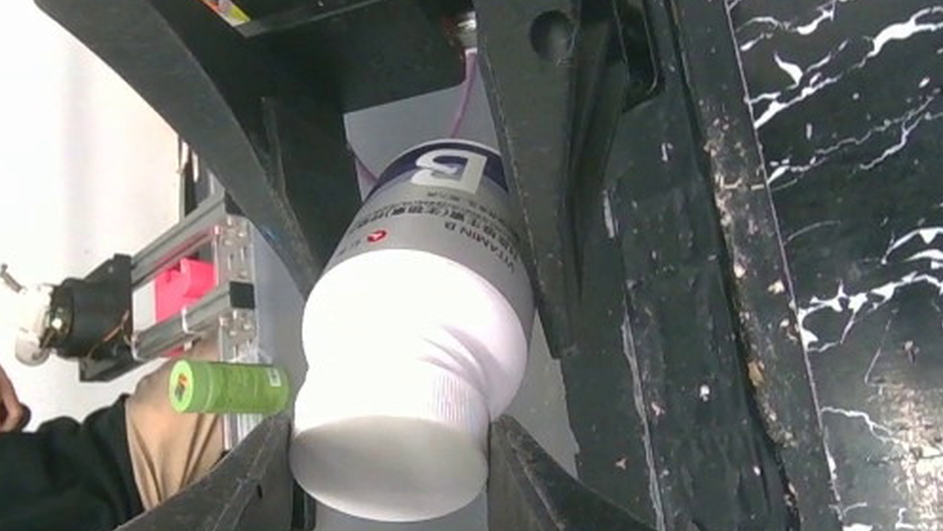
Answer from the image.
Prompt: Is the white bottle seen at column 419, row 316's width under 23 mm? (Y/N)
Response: N

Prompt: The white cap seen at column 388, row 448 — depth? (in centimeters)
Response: around 14 cm

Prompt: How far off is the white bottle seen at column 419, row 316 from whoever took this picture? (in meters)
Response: around 0.15 m

